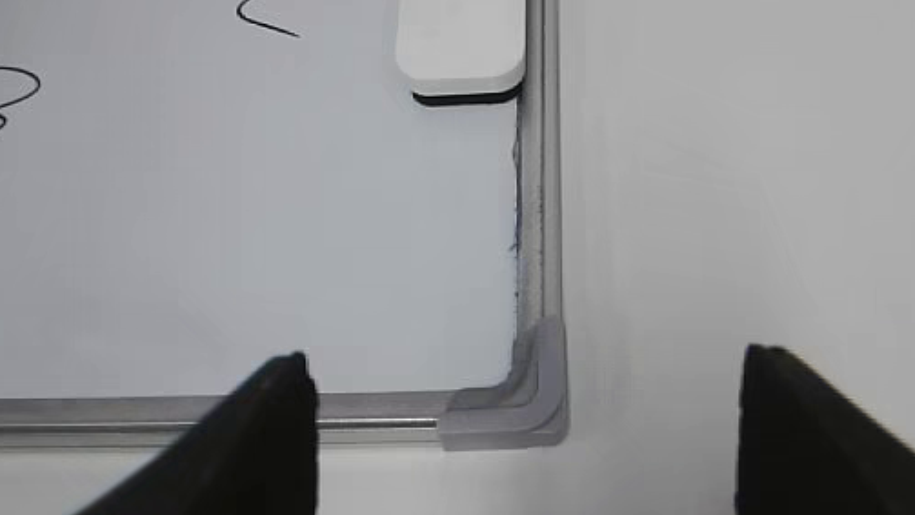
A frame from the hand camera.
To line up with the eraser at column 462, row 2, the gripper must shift left.
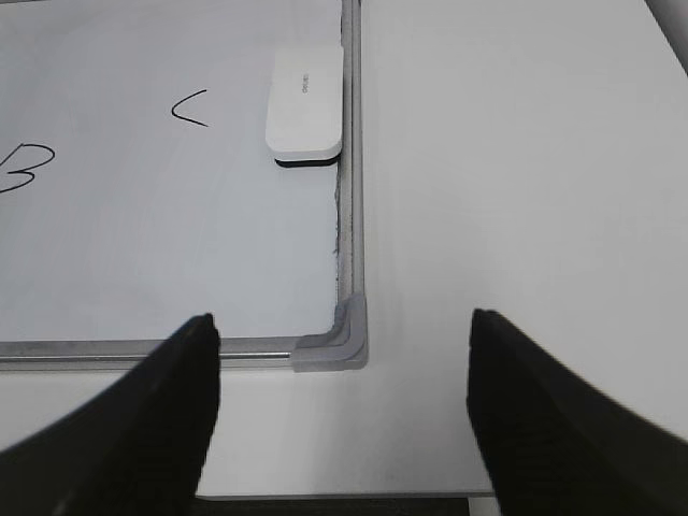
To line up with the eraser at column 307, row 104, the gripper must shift left.
